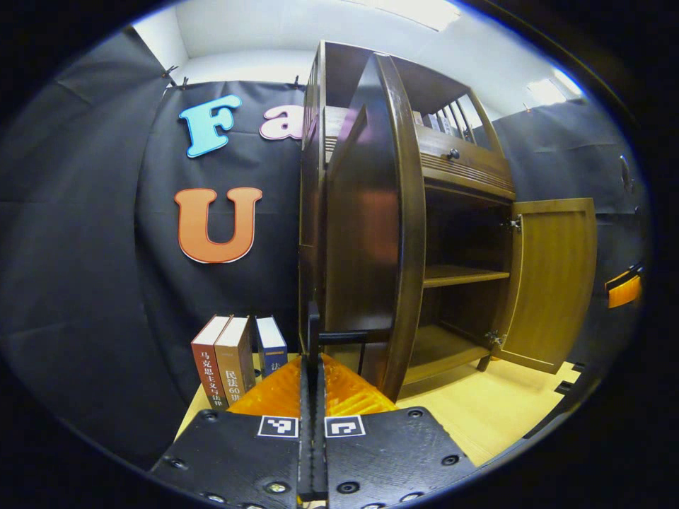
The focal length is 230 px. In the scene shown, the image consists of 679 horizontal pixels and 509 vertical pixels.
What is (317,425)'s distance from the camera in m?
0.061

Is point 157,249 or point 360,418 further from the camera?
point 157,249

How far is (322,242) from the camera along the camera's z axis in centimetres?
35.6

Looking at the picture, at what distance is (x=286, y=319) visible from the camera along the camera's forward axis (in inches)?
30.53

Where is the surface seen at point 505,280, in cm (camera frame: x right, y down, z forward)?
(47.3, 7.8, 51.3)

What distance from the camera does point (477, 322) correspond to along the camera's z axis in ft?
1.981

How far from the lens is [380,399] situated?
8.2 centimetres

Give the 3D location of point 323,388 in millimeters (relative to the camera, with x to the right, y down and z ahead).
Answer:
(-6, 72, 90)

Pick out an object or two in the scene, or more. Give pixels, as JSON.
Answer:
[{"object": "light wooden tabletop", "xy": [488, 410]}]

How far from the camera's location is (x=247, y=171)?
70.4 centimetres

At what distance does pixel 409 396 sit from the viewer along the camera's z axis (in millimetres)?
460

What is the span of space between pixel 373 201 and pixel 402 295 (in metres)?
0.082

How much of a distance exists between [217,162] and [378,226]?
75.9 centimetres

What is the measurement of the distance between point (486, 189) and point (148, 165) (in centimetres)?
103.3

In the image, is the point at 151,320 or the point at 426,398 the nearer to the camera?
the point at 426,398

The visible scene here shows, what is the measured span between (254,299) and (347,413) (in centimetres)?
73.0

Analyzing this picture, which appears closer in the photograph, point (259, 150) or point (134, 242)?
point (134, 242)

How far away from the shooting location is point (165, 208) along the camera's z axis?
1.899 ft
